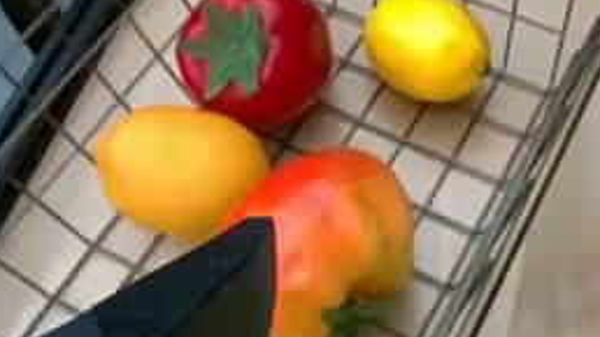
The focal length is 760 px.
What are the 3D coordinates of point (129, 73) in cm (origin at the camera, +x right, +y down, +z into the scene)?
(-9.0, -5.2, 41.7)

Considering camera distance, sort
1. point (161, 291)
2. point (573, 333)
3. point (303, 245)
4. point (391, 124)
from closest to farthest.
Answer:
point (161, 291)
point (303, 245)
point (573, 333)
point (391, 124)

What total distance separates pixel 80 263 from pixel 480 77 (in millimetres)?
203

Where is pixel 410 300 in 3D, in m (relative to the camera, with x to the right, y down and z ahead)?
(0.049, 0.057, 0.327)

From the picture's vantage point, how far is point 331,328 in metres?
0.283

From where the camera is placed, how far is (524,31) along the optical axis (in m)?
0.386

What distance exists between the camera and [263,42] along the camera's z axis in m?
0.330

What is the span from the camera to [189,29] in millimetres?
348

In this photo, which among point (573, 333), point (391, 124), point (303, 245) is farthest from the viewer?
point (391, 124)

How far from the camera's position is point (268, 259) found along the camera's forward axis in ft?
0.334

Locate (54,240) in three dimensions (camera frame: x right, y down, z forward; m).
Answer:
(-0.113, 0.033, 0.373)

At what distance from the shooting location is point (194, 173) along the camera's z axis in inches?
12.58

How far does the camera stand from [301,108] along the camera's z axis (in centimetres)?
35.2

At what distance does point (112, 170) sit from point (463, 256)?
15.5 centimetres

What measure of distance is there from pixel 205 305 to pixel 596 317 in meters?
0.268

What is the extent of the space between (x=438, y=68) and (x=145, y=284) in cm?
26.9

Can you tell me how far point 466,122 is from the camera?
0.365 meters

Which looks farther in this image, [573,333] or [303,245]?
[573,333]

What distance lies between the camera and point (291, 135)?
37.9 cm

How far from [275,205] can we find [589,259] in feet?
0.472

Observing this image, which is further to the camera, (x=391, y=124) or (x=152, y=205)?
(x=391, y=124)

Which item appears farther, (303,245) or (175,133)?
(175,133)

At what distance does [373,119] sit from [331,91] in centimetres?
2.9
